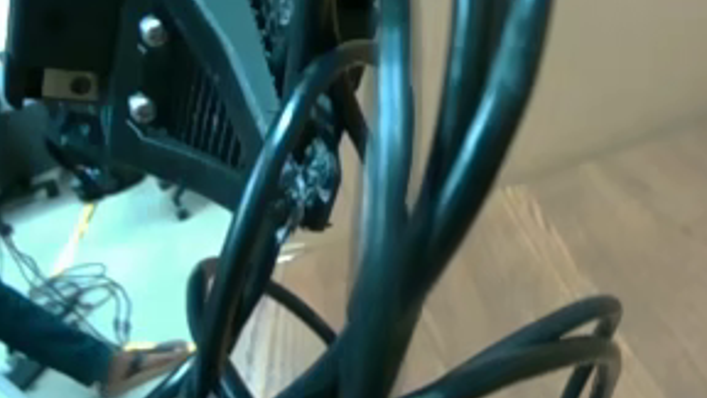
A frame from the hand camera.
### At what distance from the camera does the point at (180, 126) appear, in m?
0.197 m

### So how far away from us is the point at (96, 219) in this picture, in m?
3.577 m

### what is distance between the point at (465, 200) and the point at (249, 1)
I need it in m.
0.110 m

### What is the depth value of the point at (45, 57), in m?
0.206 m

